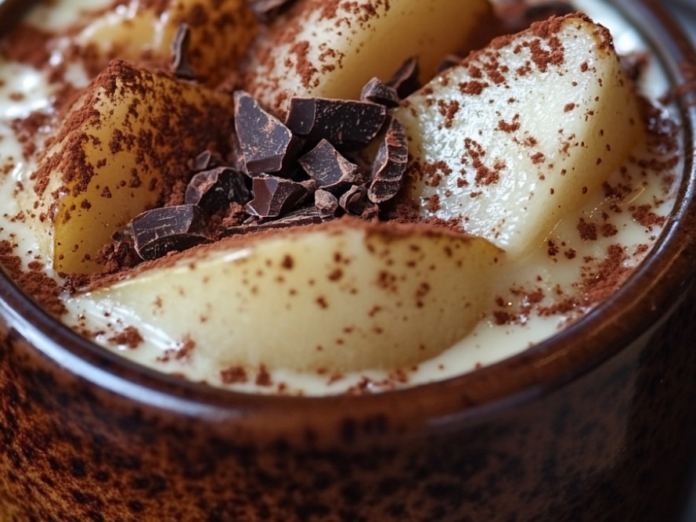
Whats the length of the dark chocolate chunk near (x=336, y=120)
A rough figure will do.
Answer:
1 centimeter
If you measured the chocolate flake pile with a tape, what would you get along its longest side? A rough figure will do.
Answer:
4 centimeters
